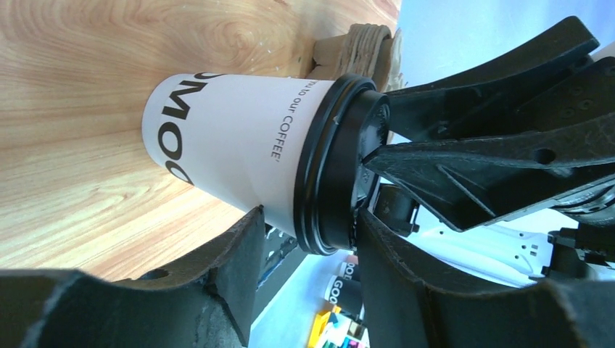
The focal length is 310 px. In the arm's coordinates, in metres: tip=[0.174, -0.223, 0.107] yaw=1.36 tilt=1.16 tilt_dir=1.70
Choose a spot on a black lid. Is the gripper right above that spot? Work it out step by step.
Black lid: pixel (336, 184)
Going straight down, the gripper lands at: (179, 172)
Error right in the picture ~ -0.007 m (measured in the arm's xy plane; from this camera angle, the point appears right of the landing spot)
Error up in the picture ~ 0.025 m (measured in the arm's xy plane; from this camera angle, the point appears below the landing spot)
Picture right, in the arm's axes = (cos(yaw), sin(yaw)) = (cos(1.36), sin(1.36)) = (0.209, 0.978)
Picture up, in the arm's axes = (-sin(yaw), cos(yaw)) = (-0.978, 0.209)
Move = error right * picture right + error up * picture up = -0.007 * (0.209, 0.978) + 0.025 * (-0.978, 0.209) = (-0.026, -0.002) m
Goal = tip + move = (0.174, -0.223) + (-0.026, -0.002) = (0.148, -0.225) m
Length of the move = sqrt((-0.026)**2 + (-0.002)**2) = 0.026 m
Lined up (within 0.02 m)? 0.026 >= 0.02, so no
